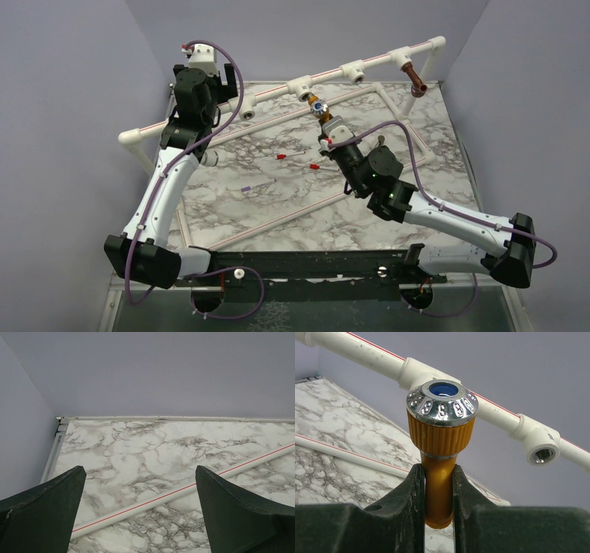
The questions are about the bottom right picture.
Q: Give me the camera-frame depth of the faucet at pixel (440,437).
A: Looks like 10.2 cm.
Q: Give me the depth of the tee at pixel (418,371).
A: Looks like 21.0 cm.
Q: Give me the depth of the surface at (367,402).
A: Looks like 78.6 cm.
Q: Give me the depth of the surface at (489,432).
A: Looks like 65.7 cm.
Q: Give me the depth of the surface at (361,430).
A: Looks like 66.8 cm.
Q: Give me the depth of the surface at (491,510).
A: Looks like 3.4 cm.
